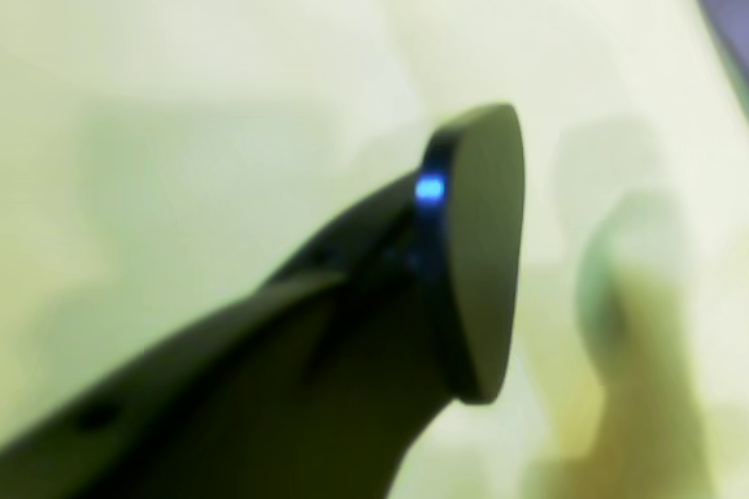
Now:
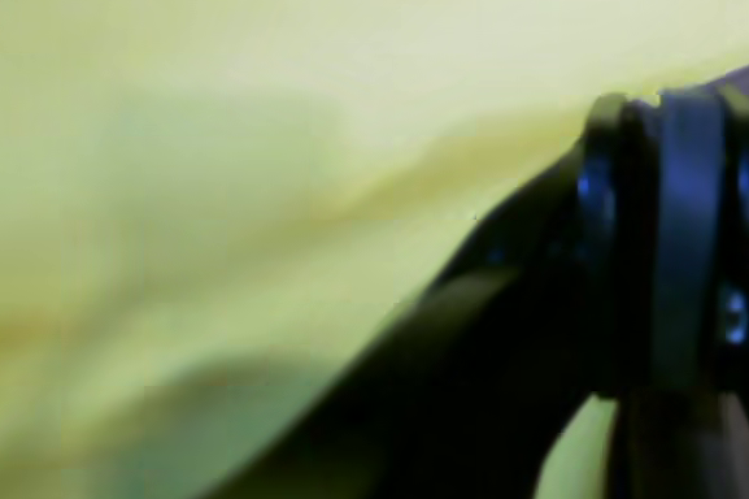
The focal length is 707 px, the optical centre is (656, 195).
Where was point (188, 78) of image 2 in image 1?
out of view
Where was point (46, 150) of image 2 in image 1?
out of view
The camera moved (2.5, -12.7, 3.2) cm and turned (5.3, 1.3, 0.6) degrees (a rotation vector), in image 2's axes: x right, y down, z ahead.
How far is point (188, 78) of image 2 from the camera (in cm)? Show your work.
In image 1: out of view, so can't triangulate
Depth ~ 16.4 cm
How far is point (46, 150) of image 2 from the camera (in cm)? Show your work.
In image 1: out of view, so can't triangulate
Depth ~ 15.3 cm
